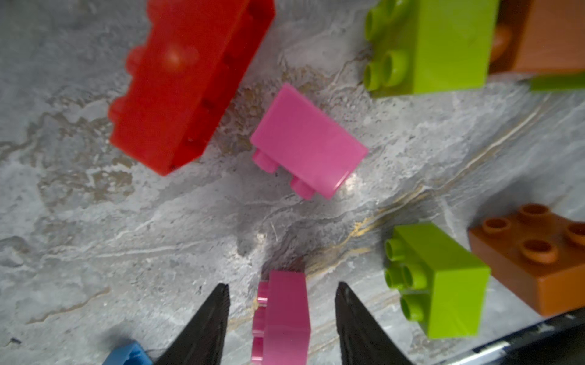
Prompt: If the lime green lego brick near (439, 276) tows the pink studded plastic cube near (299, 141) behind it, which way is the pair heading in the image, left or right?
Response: right

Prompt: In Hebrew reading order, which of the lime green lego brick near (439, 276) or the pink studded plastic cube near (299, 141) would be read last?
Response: the pink studded plastic cube

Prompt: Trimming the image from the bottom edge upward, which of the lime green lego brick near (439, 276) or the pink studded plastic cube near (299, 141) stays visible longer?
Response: the pink studded plastic cube

